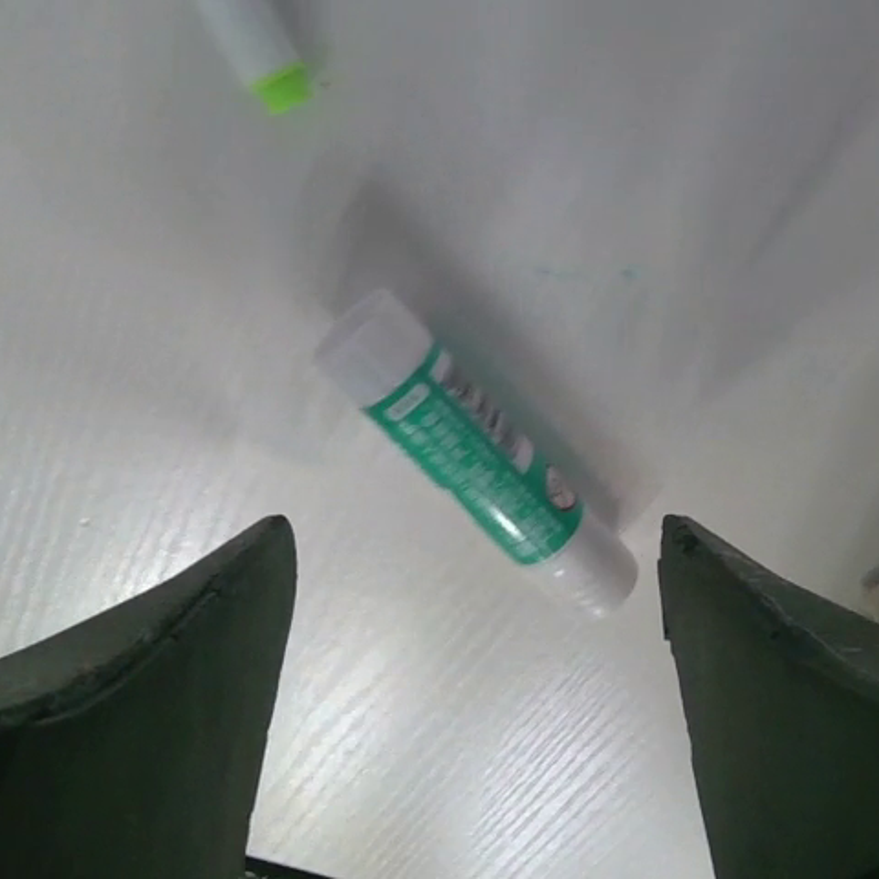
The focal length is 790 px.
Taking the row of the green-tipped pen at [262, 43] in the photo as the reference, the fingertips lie below it.
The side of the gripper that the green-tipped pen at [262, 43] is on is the left.
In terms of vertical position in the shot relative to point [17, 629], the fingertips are further up.
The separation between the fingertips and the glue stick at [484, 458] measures 15 mm.
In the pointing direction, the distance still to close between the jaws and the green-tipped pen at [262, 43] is 46 mm.
